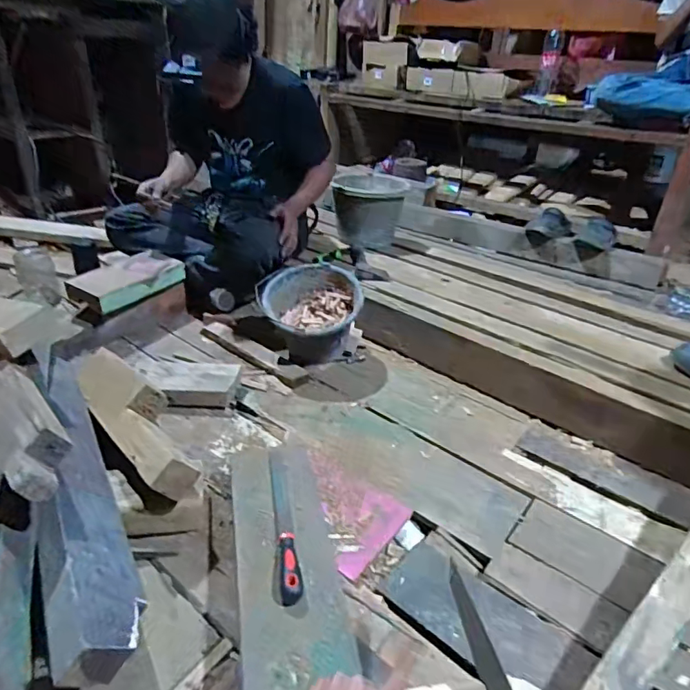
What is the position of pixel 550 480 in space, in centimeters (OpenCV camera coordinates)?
(41.5, 27.5, 101.9)

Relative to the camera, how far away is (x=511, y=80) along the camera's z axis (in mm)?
2176

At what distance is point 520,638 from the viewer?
0.757 metres

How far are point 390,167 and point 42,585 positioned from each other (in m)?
2.367

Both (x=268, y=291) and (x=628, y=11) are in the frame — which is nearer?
(x=268, y=291)

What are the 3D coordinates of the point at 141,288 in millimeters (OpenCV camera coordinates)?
(-529, -147, 1311)

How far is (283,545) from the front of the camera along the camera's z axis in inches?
29.25

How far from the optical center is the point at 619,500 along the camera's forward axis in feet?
3.174

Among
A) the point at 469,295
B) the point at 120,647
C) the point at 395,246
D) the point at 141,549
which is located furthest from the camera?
the point at 395,246

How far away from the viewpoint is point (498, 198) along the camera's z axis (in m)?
2.400

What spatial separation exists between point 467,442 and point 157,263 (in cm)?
93.2

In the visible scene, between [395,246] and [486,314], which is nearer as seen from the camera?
[486,314]

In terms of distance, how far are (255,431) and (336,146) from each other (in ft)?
6.223

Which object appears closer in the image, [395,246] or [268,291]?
[268,291]

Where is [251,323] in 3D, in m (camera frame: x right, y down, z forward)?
(-0.264, -0.061, 1.430)

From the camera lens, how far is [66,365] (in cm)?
116.5

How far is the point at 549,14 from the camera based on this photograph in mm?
2223

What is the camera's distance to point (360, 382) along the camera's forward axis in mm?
1265

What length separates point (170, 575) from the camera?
0.806 meters

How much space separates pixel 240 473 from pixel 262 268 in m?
0.669

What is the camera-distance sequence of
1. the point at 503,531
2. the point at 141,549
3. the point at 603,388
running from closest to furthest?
the point at 141,549 → the point at 503,531 → the point at 603,388

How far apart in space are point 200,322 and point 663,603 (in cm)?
121.5

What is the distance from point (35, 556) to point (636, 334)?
1.350 m
